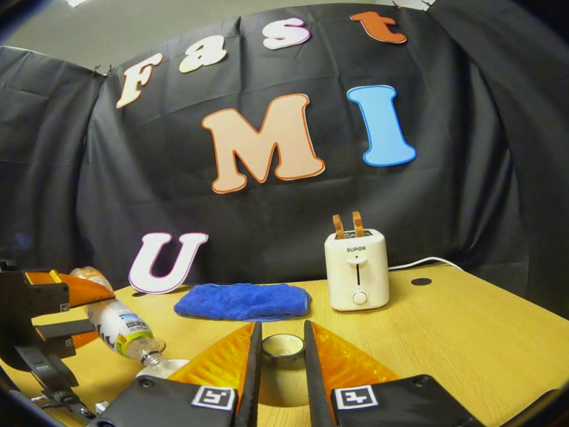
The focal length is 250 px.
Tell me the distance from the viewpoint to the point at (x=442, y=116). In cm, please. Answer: 59.1 cm.
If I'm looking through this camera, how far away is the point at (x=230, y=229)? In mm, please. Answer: 821 mm.
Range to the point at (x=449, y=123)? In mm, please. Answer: 579 mm.
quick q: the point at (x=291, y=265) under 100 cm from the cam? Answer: Yes.
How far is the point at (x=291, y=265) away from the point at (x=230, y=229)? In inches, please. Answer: 10.0 in.
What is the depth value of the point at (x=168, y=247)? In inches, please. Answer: 34.4 in.
